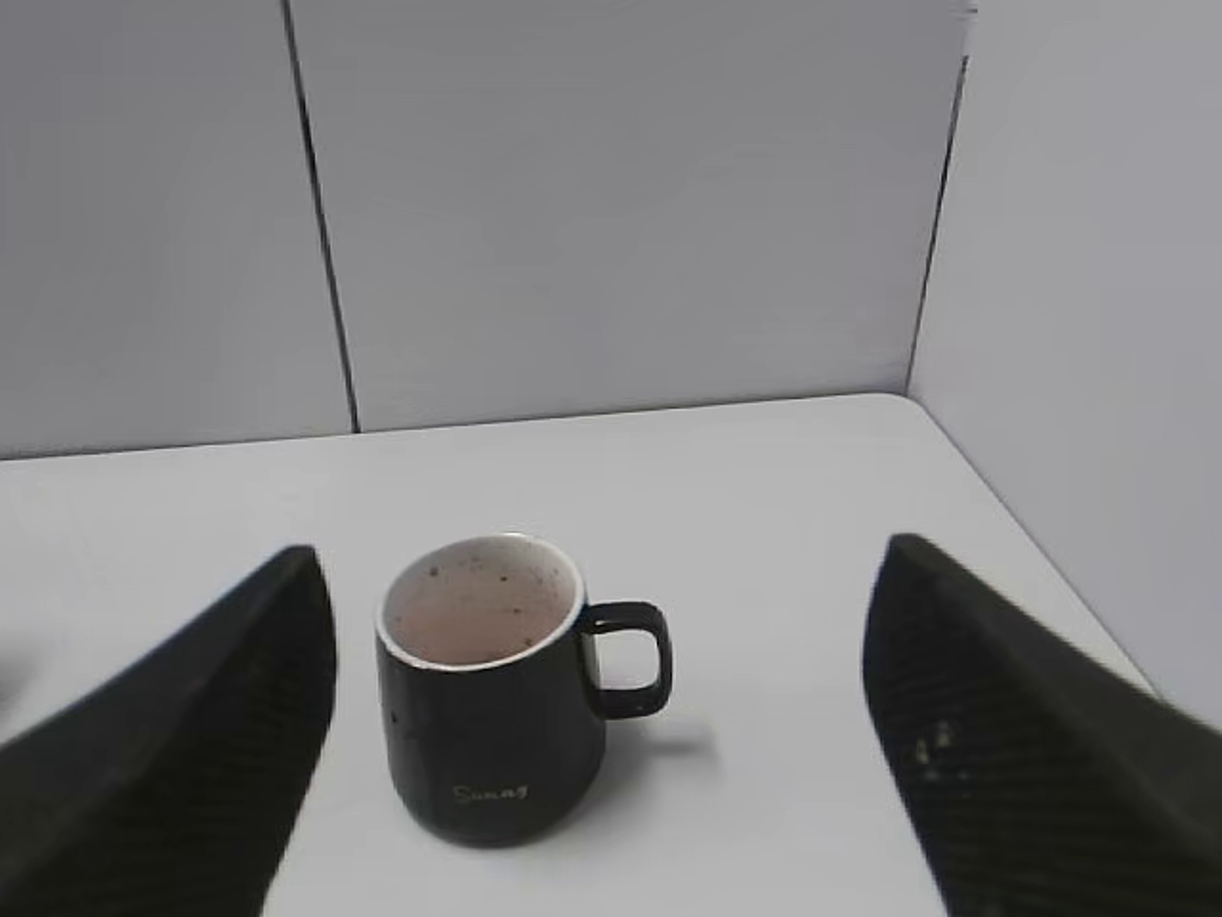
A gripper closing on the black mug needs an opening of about 0.110 metres.
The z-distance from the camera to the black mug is 0.322 metres.
